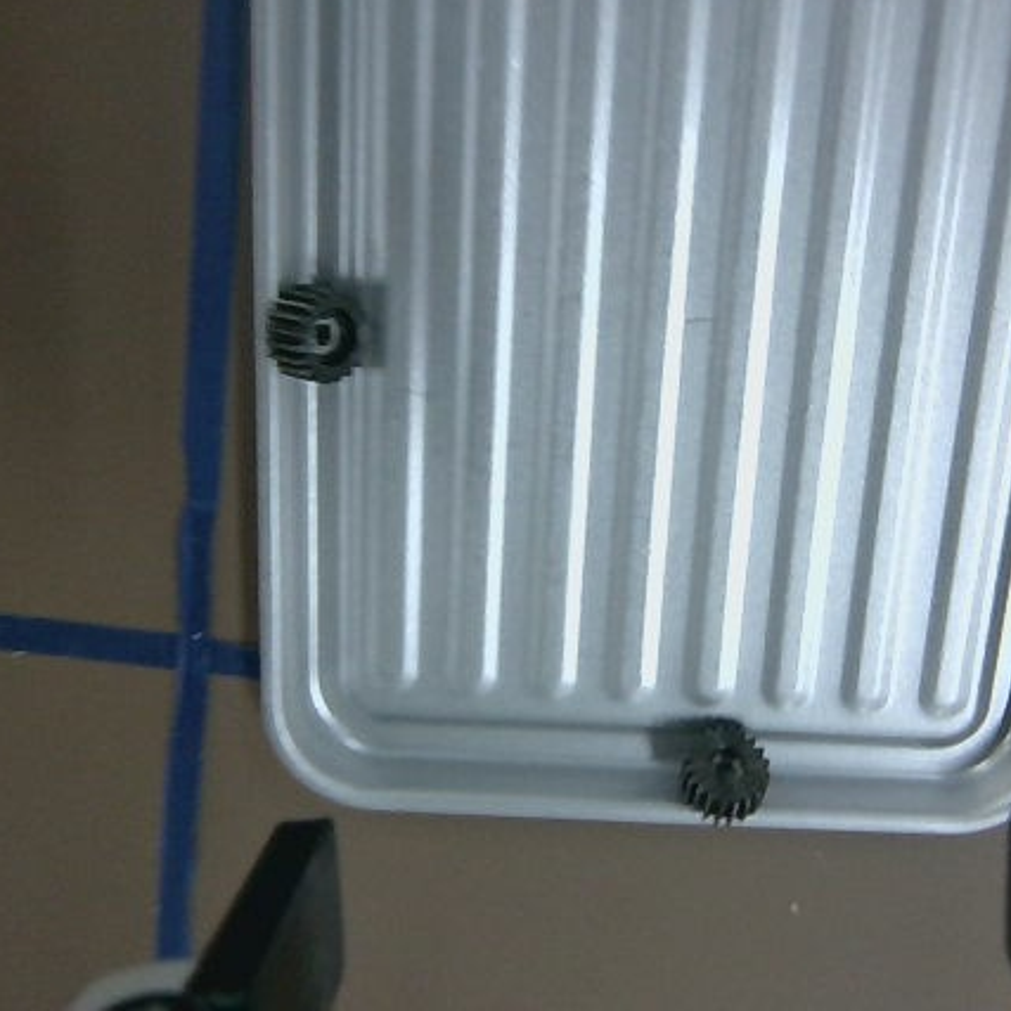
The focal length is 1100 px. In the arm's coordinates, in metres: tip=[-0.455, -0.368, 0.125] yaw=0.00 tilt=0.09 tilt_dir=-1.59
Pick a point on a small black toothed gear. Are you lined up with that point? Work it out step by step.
Small black toothed gear: at (725, 773)
Where the gripper would land: (633, 576)
Error right in the image ~ 0.022 m
Error up in the image ~ -0.049 m
Image right, in the arm's axes = (cos(yaw), sin(yaw)) = (cos(0.00), sin(0.00)) = (1.000, 0.000)
Image up, in the arm's axes = (-sin(yaw), cos(yaw)) = (0.000, 1.000)
Move = error right * image right + error up * image up = 0.022 * (1.000, 0.000) + (-0.049) * (0.000, 1.000) = (0.022, -0.049) m
Goal = tip + move = (-0.455, -0.368) + (0.022, -0.049) = (-0.433, -0.417) m
Distance to move = sqrt(0.022**2 + (-0.049)**2) = 0.054 m
Lined up (within 0.02 m)? 0.054 >= 0.02, so no
